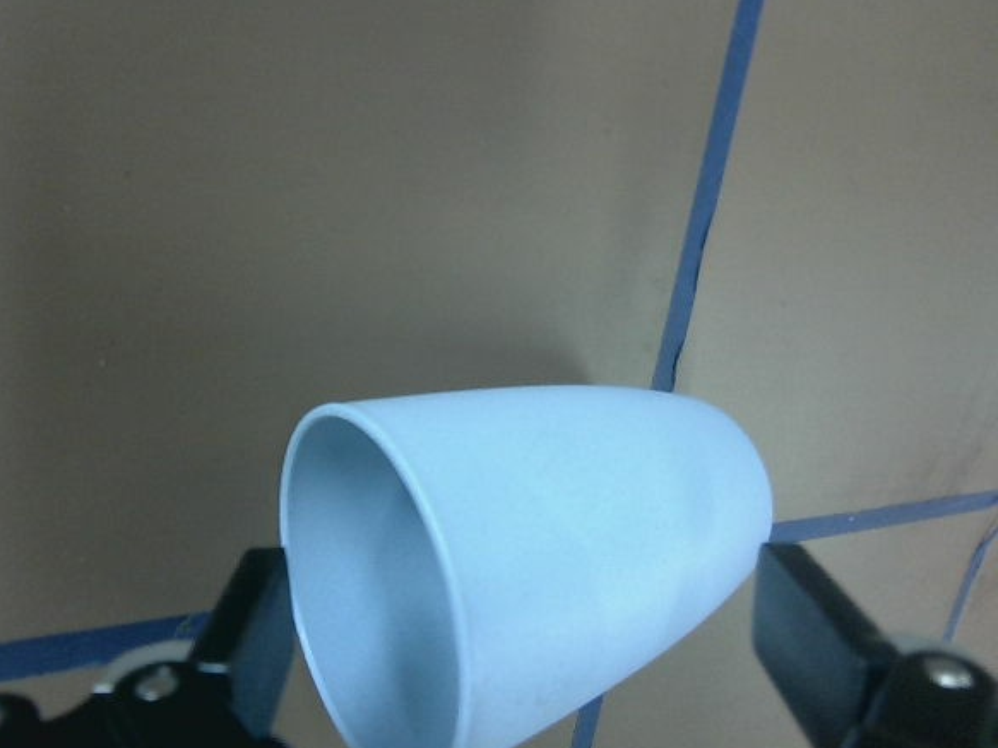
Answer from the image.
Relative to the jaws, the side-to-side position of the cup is 4 mm left.
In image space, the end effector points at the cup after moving up.
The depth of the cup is 143 mm.
